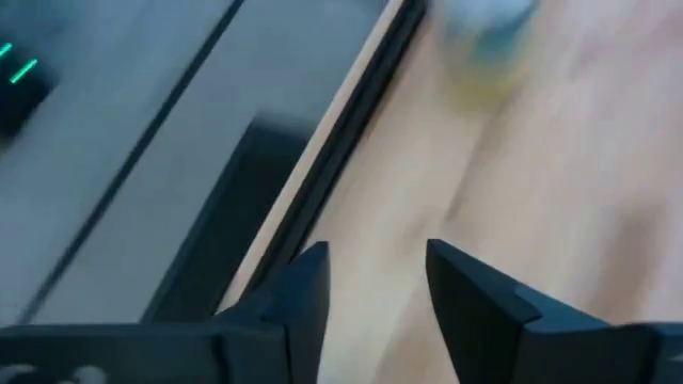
In terms of distance to the camera, between point (38, 276) and point (403, 227) the larger belongs to point (38, 276).
The z-distance from the camera to point (254, 297) is 0.2 feet.
The distance between the lens and point (164, 113) is 5.3 feet.
Point (250, 24) and point (610, 41) differ in depth, and the closer of them is point (610, 41).
Point (115, 131) has a depth from the camera of 5.3 feet.
Between point (403, 227) and point (250, 24), the distance is 5.8 feet.
